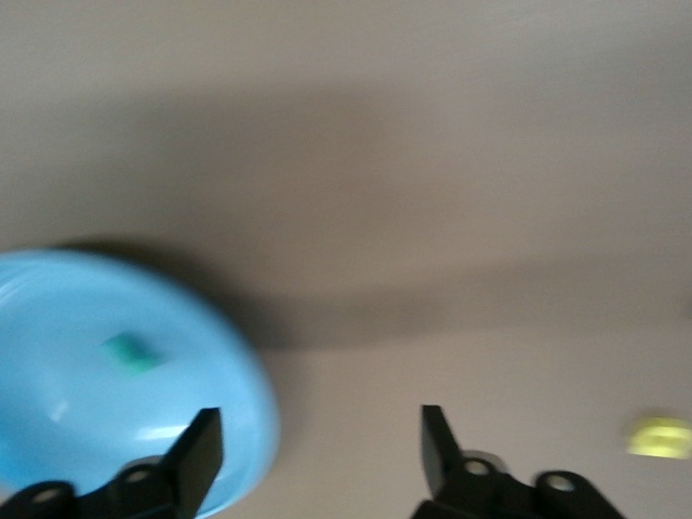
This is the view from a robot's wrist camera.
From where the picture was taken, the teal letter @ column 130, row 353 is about 23.7 centimetres away.
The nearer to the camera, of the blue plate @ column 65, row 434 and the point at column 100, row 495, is the point at column 100, row 495.
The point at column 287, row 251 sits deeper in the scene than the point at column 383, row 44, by 4.1 centimetres.
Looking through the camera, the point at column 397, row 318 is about 22.8 centimetres away.
